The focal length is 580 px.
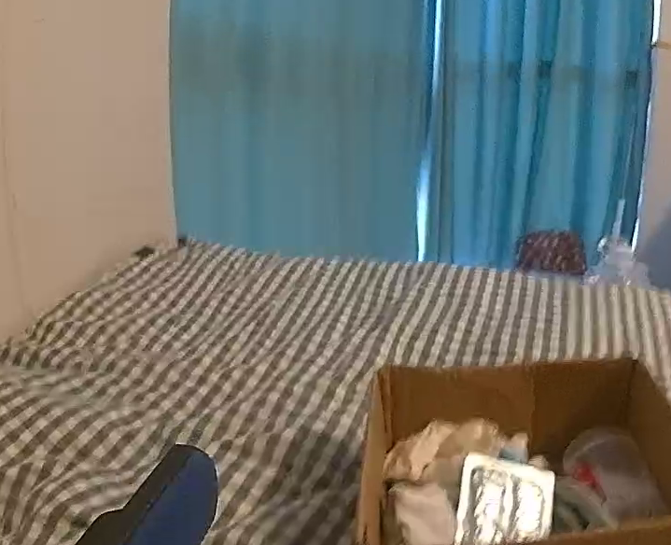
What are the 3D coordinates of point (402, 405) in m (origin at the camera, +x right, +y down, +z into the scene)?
(0.051, 0.104, 0.442)

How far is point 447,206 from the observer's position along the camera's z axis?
96.93 inches

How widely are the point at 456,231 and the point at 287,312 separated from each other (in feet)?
6.137

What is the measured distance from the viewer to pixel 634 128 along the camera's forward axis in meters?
2.061

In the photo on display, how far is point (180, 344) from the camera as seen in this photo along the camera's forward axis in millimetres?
654

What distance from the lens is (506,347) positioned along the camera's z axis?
606 mm

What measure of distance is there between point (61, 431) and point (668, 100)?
2260 millimetres

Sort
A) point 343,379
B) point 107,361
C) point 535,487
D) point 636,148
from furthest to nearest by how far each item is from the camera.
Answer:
1. point 636,148
2. point 107,361
3. point 343,379
4. point 535,487

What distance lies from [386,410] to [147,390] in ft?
0.865

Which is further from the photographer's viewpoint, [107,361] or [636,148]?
[636,148]

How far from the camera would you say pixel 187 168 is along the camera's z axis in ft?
3.567

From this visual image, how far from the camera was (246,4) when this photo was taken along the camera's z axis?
1141mm

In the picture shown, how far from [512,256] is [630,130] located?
0.758 m

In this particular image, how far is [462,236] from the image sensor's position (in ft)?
8.170

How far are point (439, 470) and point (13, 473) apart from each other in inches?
14.04

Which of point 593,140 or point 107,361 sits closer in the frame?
point 107,361

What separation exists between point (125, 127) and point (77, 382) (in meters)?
0.426

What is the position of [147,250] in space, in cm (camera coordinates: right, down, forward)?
(-29.1, -3.4, 85.4)

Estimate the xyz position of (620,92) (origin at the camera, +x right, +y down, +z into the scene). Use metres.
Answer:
(1.130, -0.751, 2.055)

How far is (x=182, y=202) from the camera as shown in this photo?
1087mm

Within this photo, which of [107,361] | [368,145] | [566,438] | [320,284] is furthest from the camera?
[368,145]

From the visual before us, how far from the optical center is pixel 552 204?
2.330m

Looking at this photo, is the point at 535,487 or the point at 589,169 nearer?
the point at 535,487
